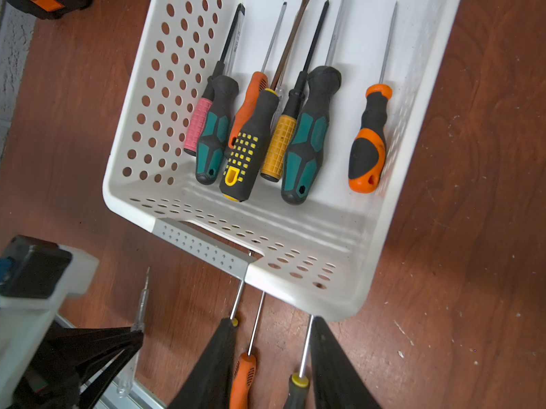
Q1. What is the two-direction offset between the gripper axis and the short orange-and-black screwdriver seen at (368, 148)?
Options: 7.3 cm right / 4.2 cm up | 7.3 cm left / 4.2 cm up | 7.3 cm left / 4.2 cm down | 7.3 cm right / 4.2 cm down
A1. 7.3 cm right / 4.2 cm up

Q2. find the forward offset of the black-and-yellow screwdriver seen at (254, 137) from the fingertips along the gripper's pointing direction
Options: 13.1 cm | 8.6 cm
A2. 13.1 cm

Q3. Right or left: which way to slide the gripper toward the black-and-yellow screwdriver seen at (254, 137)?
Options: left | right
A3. left

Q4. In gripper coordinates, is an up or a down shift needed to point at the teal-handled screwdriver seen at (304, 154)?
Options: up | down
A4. up

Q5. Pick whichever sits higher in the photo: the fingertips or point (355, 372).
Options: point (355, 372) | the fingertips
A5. the fingertips

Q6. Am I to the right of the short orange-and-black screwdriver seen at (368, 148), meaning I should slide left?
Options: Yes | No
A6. No

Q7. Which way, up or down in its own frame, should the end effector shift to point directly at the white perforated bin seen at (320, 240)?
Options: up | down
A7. down

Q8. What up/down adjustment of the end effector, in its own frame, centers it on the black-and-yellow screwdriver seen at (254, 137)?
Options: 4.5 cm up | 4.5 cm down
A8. 4.5 cm up

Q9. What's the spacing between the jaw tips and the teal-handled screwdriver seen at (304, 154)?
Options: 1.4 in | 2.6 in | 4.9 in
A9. 4.9 in

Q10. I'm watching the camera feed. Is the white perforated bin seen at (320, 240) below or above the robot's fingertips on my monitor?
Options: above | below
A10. above

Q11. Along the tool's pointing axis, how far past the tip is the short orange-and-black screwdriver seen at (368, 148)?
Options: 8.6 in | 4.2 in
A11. 4.2 in

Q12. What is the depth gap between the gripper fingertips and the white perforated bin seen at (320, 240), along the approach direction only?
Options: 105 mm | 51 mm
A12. 105 mm

